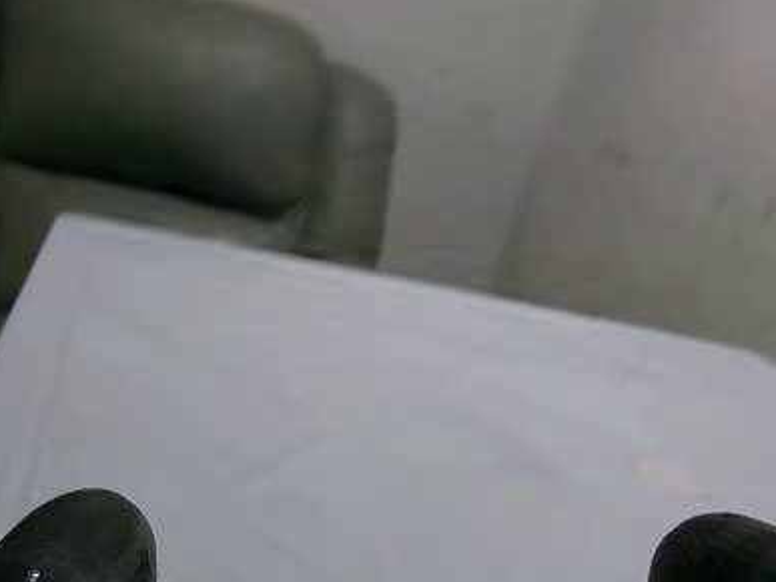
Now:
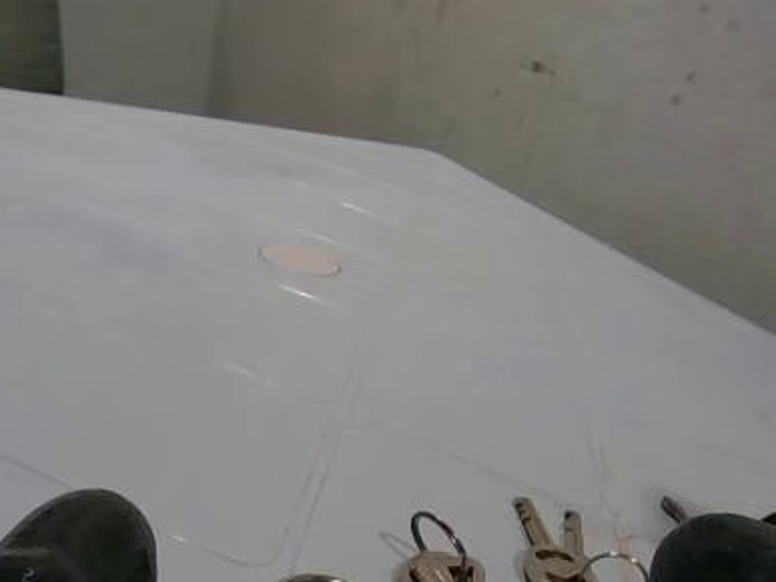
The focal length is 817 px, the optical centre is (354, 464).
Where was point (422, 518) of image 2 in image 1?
out of view
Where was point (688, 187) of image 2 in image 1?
out of view
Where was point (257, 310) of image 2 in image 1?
[649, 536]
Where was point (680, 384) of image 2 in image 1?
out of view
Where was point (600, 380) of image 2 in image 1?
out of view
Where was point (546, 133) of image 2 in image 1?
out of view
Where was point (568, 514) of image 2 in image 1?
out of view
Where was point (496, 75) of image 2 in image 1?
out of view
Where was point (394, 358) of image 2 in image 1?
out of view
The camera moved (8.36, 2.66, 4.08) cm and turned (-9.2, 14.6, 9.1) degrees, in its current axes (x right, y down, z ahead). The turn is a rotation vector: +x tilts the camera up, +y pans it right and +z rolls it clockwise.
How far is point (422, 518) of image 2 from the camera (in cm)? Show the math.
Same point in image 1: out of view, so can't triangulate
Estimated depth ≈ 25.9 cm
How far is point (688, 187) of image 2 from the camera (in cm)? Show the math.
Same point in image 1: out of view, so can't triangulate
Estimated depth ≈ 85.8 cm
